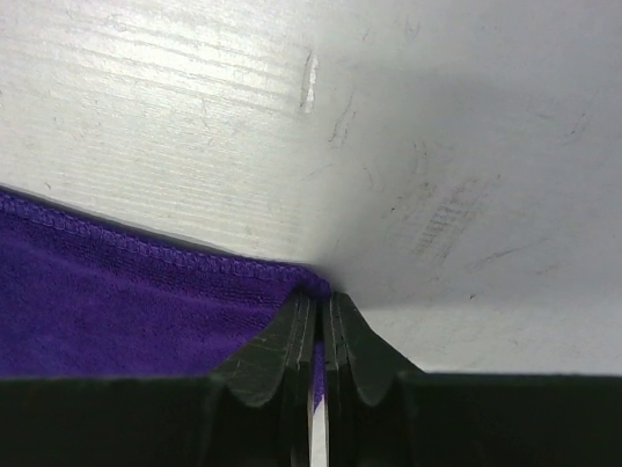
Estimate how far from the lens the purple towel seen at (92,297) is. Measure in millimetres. The purple towel seen at (92,297) lies at roughly 156 millimetres from the camera.
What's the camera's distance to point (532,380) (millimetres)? The image puts point (532,380) at a depth of 32 millimetres.
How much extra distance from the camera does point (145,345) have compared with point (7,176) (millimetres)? The camera's distance to point (145,345) is greater than its distance to point (7,176) by 41 millimetres.
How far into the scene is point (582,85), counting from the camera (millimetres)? The estimated depth of point (582,85) from the camera is 94 millimetres.
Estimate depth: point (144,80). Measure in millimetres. The scene depth at point (144,80) is 106 millimetres.
